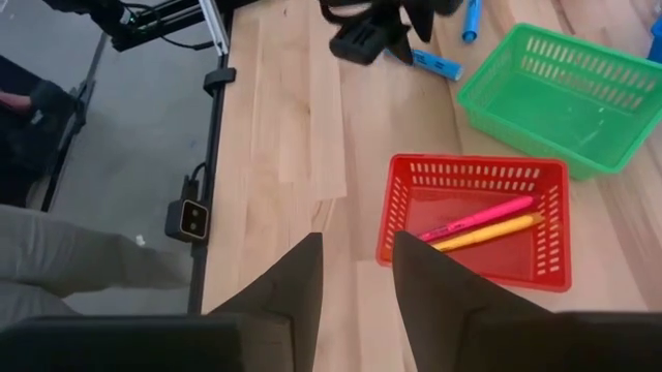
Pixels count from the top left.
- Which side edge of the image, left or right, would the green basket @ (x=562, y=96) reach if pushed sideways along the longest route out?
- left
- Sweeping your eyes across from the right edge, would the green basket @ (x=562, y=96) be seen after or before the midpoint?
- before
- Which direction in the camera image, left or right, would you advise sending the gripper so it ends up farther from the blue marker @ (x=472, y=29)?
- left
